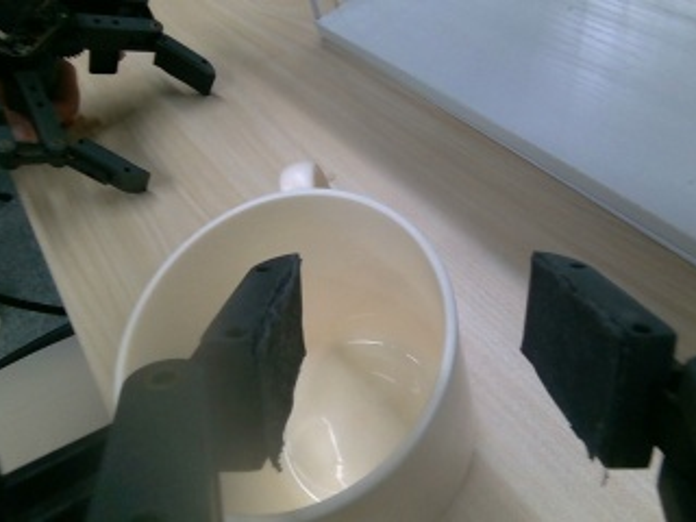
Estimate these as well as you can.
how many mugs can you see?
just one
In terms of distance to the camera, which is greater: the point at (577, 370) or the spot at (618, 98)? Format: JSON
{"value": "spot at (618, 98)"}
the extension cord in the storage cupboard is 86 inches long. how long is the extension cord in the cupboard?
the extension cord is 86 inches long.
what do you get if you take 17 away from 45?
45 minus 17 is 28.
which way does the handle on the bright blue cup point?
the cup is cream, not blue; its handle points away from the camera
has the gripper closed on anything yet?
no, it's still open, with the cup's wall between its fingers
